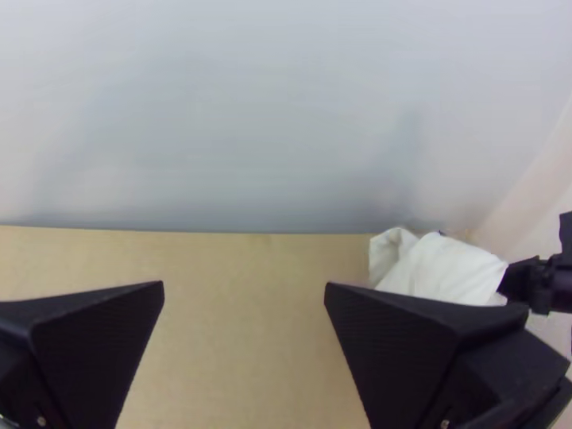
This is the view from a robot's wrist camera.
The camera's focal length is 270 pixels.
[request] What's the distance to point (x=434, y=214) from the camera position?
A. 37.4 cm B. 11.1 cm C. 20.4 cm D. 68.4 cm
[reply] D
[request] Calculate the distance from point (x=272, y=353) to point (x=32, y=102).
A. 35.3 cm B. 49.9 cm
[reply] B
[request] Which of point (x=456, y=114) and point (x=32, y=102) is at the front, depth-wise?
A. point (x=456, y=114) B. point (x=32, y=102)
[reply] B
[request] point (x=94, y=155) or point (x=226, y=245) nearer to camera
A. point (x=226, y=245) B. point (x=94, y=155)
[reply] B
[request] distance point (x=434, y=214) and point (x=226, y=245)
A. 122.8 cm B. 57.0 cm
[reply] B
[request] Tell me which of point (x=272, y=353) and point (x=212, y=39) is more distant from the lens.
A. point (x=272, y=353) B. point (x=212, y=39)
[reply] A
